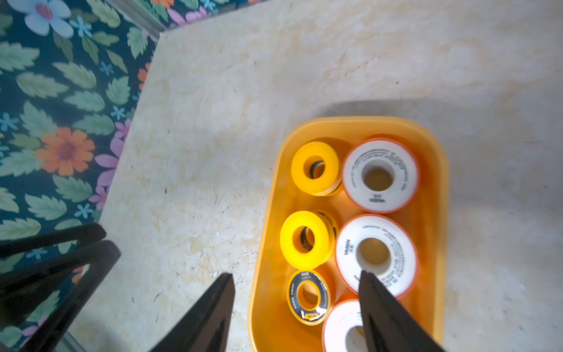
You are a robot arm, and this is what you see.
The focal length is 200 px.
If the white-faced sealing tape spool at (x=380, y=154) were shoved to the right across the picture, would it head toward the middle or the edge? the edge
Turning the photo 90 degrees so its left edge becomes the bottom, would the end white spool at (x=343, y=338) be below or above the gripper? above
